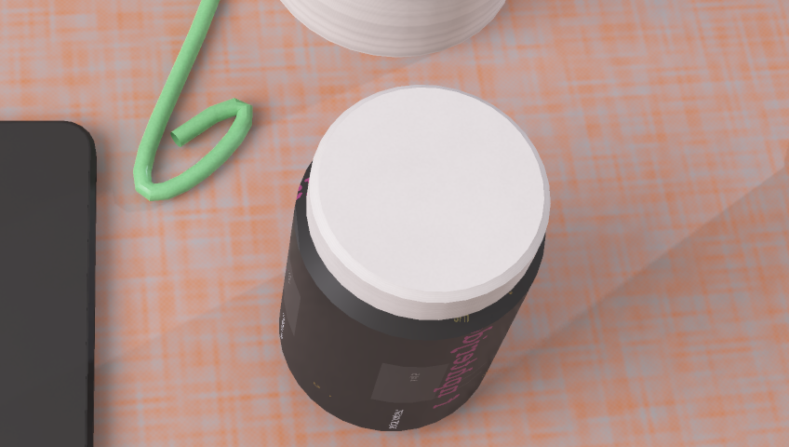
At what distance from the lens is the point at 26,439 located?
0.427 m

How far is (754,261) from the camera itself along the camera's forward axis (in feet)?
1.600

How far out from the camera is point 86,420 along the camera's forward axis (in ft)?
1.415

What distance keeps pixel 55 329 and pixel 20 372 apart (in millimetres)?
16

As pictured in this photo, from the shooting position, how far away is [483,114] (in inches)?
15.08

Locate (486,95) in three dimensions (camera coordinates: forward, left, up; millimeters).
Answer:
(502, -30, 42)

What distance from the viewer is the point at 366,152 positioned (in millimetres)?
374

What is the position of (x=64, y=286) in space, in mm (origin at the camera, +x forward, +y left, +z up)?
(447, 96, -18)

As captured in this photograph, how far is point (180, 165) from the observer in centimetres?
47.8

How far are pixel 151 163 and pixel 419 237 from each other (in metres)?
0.135

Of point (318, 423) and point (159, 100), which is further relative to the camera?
point (159, 100)

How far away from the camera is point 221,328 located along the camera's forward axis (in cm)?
45.6

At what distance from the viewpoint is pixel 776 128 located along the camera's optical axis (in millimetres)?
510

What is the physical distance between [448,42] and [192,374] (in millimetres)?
141

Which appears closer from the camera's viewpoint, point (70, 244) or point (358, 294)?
point (358, 294)

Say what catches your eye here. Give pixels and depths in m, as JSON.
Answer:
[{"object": "jar", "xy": [410, 254], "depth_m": 0.364}]

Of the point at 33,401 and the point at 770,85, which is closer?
the point at 33,401

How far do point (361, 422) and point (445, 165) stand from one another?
97 millimetres
